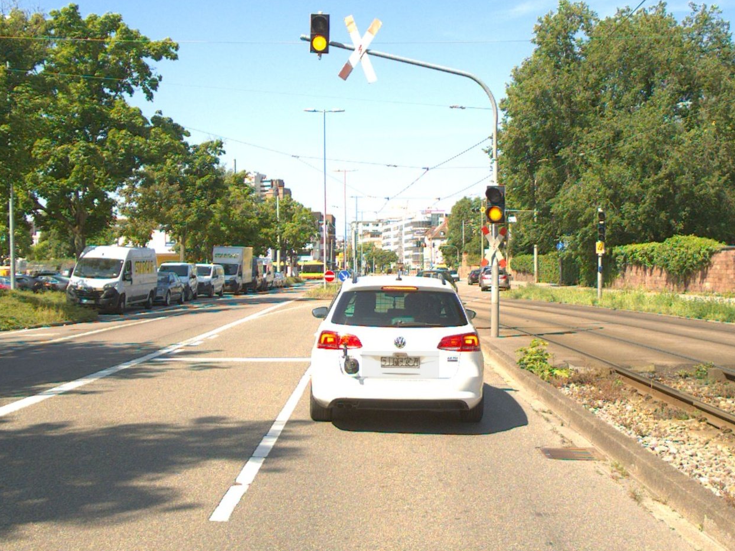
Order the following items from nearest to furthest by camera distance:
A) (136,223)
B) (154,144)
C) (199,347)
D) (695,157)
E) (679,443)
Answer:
(679,443), (199,347), (154,144), (136,223), (695,157)

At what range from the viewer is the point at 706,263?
42.4 m

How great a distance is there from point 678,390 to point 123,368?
26.8 feet

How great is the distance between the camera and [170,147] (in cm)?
3936

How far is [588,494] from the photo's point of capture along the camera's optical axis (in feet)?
22.2

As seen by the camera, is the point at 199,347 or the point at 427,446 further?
the point at 199,347

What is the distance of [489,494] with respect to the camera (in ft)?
21.7

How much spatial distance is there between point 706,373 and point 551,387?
337 cm

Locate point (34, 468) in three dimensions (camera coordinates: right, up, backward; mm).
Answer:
(-2580, -1425, -7466)

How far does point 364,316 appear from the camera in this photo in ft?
29.6

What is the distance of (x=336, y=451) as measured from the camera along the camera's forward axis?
8.23 m

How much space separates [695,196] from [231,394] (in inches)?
2136

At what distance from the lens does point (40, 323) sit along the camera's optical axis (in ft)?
95.2

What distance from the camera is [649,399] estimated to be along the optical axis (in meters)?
11.6

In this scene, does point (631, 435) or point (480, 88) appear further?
point (480, 88)

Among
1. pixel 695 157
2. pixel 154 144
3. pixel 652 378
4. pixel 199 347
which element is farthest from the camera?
pixel 695 157

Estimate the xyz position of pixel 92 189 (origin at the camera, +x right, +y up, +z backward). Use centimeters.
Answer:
(-1328, 395, -4637)

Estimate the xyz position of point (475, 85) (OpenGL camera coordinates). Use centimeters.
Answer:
(227, 380, -1993)

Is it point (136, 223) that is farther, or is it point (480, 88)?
point (136, 223)

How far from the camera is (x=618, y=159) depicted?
5893 centimetres

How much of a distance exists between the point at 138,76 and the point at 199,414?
34.3 m

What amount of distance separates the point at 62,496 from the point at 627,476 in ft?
13.7

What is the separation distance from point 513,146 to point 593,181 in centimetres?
798
